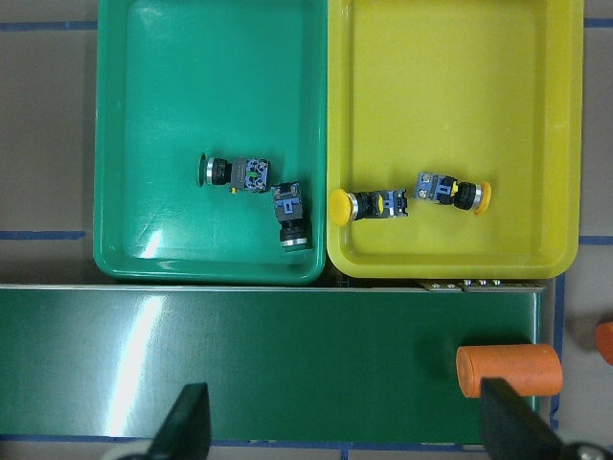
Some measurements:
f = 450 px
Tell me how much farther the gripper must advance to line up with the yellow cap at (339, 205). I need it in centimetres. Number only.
29.5
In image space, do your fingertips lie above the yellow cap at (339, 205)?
no
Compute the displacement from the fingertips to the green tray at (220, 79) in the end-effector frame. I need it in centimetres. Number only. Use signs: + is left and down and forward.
(+11.1, -18.8, +35.9)
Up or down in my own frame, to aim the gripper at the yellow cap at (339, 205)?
up
